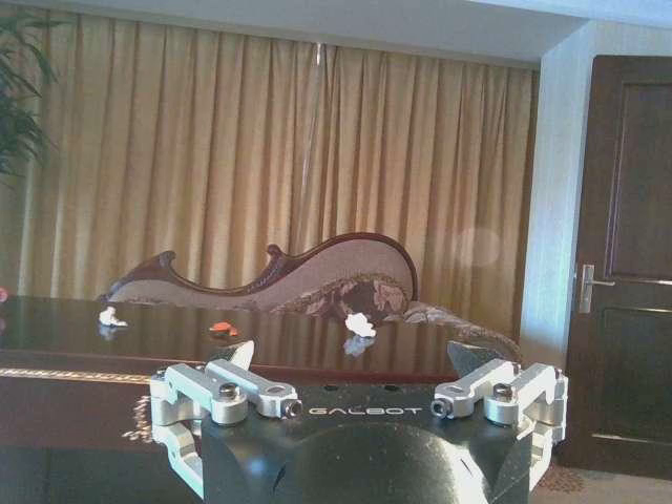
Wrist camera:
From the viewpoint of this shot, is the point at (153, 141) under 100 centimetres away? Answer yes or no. No
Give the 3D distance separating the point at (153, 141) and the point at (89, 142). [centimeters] 40 centimetres
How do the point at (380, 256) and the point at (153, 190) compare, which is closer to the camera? The point at (380, 256)
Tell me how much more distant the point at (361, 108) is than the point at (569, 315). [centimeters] 80 centimetres
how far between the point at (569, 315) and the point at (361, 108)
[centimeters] 181 centimetres
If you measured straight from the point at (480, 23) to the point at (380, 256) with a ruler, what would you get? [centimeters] 139 centimetres
